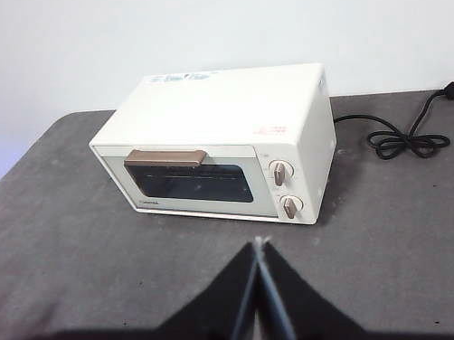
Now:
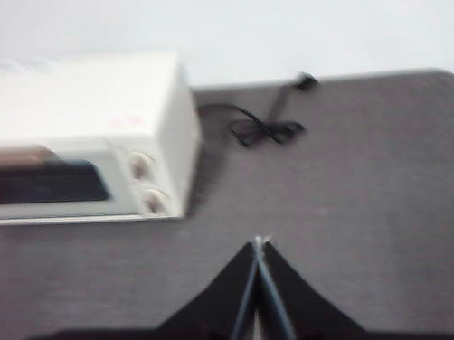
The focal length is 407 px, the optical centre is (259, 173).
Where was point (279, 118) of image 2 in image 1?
[423, 130]
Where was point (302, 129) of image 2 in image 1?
[448, 143]
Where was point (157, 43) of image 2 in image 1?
[302, 56]
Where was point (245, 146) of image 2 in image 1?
[384, 158]
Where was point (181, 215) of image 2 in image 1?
[315, 223]
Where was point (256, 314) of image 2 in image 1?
on the gripper
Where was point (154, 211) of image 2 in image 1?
[291, 216]
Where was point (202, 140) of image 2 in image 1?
[339, 150]
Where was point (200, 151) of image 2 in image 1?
[336, 161]
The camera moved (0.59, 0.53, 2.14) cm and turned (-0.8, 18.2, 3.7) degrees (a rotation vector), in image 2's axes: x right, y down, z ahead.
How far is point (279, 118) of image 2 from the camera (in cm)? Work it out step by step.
Match in image 1: (423, 130)
Lens distortion: small
With the camera's turn undone = (423, 130) rotated by (0.8, -18.2, -3.7) degrees = (283, 122)
Parallax in x = 283 - 279 = 4 px, too small to triangulate
Depth: about 83.6 cm
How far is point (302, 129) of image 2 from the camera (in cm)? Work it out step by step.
Match in image 1: (448, 143)
Lens distortion: small
With the camera's turn undone = (448, 143) rotated by (0.8, -18.2, -3.7) degrees = (305, 133)
Parallax in y = 133 - 129 = 4 px, too small to triangulate
Depth: about 80.4 cm
